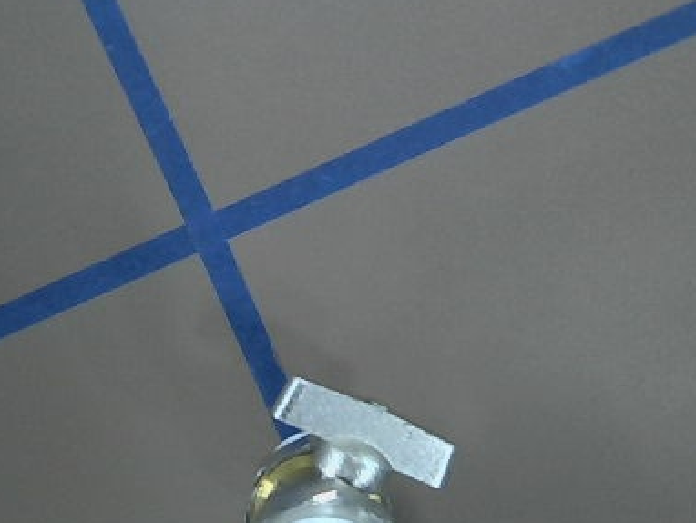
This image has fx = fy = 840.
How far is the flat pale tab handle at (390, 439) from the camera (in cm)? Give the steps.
Actual size: about 4.7 cm
Opposite edges: (283, 393), (448, 464)
Size in pixels = sqrt((448 - 283)^2 + (464 - 393)^2) = 180 px
Distance from the camera = focal length * actual size / size in pixels = 840 * 4.7 / 180 = 21.9 cm
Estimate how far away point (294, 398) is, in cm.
21.8
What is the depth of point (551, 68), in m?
0.260
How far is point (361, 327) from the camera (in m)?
0.268
